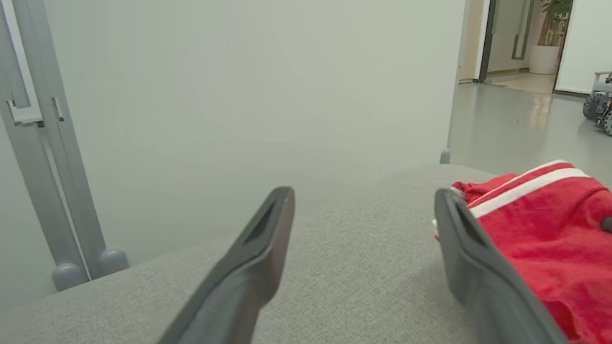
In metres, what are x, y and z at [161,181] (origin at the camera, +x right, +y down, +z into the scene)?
(-0.256, 0.017, 0.663)

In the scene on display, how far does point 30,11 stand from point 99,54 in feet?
0.302

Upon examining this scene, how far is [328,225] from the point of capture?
44.2 centimetres

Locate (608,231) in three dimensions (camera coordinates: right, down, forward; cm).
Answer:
(23.5, 4.6, 24.0)

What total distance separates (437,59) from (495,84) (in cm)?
381.4

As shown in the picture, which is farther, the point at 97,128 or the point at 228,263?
the point at 97,128

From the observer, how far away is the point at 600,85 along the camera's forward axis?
98.66 inches

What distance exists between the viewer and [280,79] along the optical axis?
73.3 cm

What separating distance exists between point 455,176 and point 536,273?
35.6 centimetres

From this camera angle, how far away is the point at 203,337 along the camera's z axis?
0.063m

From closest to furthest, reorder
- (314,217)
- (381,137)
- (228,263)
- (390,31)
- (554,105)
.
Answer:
(228,263), (314,217), (390,31), (381,137), (554,105)

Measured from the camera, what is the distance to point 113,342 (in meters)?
0.280

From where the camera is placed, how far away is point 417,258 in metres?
0.357

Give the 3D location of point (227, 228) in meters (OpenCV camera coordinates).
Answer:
(-0.162, 0.119, 0.757)

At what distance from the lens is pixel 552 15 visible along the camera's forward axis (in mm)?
3839

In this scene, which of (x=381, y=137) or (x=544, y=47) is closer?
(x=381, y=137)

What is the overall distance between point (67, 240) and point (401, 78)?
31.50 inches

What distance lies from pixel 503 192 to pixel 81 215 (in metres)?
0.628

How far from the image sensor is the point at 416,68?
94.5cm

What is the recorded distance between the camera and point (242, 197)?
2.497 ft

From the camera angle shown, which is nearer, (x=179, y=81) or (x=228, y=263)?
(x=228, y=263)

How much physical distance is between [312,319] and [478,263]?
0.233 m

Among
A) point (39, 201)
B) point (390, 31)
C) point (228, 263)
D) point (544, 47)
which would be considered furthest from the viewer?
point (544, 47)
